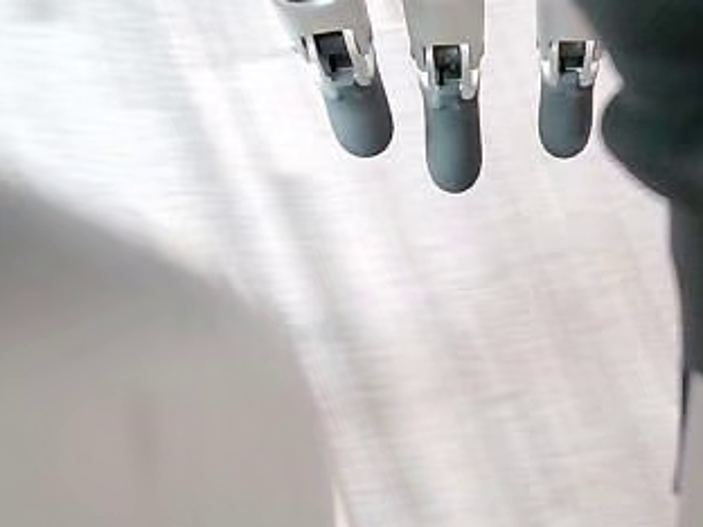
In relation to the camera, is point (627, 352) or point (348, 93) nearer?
point (348, 93)

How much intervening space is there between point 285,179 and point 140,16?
0.544 ft

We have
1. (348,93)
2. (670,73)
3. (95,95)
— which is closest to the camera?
(670,73)

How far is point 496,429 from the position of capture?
587 mm

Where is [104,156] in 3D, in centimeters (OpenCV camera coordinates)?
(-18.0, -8.0, 55.4)

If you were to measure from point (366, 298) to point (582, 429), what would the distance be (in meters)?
0.24

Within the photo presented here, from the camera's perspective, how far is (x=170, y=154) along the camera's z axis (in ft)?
1.85

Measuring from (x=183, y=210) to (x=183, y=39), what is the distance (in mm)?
142

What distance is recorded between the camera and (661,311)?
0.65 metres

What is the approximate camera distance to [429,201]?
2.002 ft

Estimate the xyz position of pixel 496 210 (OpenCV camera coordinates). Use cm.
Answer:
(13.6, -5.0, 62.4)

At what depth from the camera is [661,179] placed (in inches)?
1.98

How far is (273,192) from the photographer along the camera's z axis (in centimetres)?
57.9

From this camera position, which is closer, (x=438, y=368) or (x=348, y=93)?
(x=348, y=93)

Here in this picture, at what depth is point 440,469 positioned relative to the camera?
22.45 inches

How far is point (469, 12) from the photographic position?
0.14 m

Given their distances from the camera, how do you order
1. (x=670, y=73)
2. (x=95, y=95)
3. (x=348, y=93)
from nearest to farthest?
1. (x=670, y=73)
2. (x=348, y=93)
3. (x=95, y=95)

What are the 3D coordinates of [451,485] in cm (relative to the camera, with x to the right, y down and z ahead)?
(8.5, 18.9, 57.0)

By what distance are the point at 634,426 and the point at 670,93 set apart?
25.45 inches

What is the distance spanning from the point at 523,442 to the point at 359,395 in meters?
0.16

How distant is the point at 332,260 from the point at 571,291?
23.2cm

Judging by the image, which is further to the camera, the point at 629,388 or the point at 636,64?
the point at 629,388

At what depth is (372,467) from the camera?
0.56 meters
